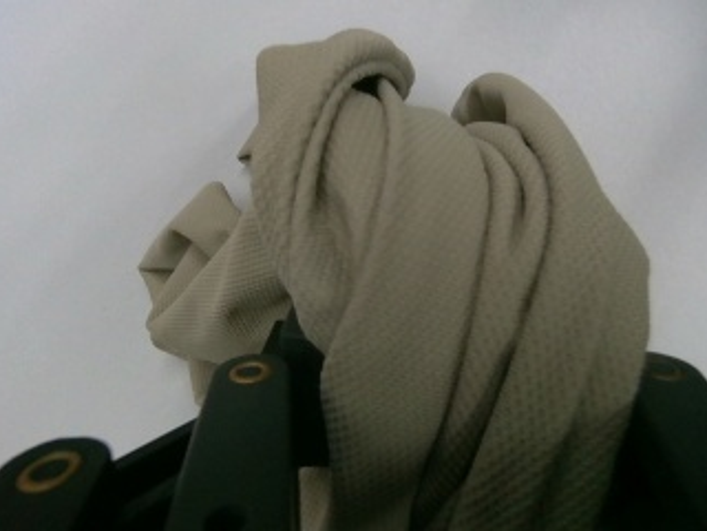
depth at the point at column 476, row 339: 7cm.
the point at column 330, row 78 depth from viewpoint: 8cm.
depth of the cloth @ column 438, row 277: 7cm.
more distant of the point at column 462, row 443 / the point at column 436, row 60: The point at column 436, row 60.
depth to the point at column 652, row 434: 6cm.
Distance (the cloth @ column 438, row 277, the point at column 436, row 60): 19cm.
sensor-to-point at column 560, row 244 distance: 7cm.
